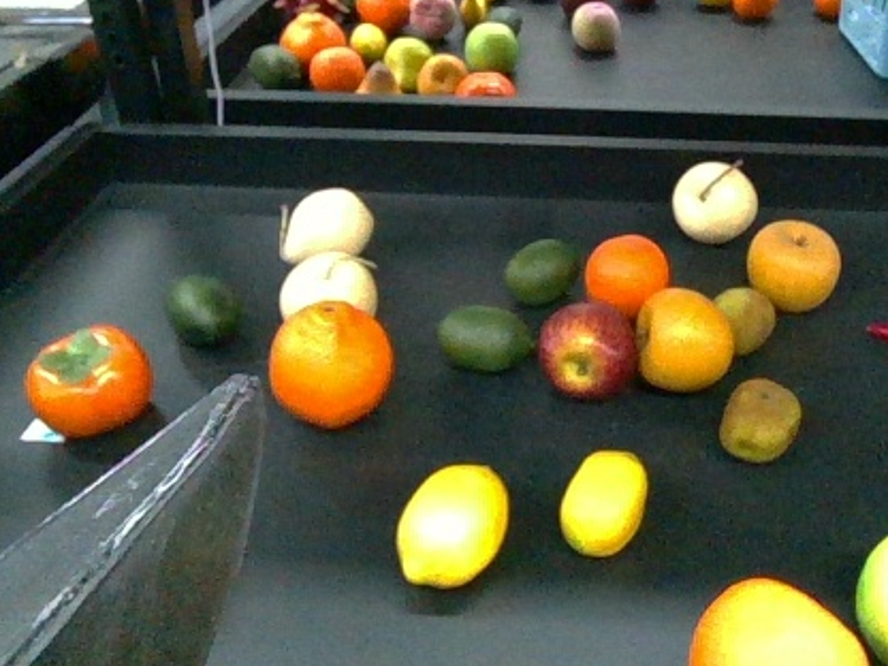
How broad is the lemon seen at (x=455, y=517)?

approx. 7 cm

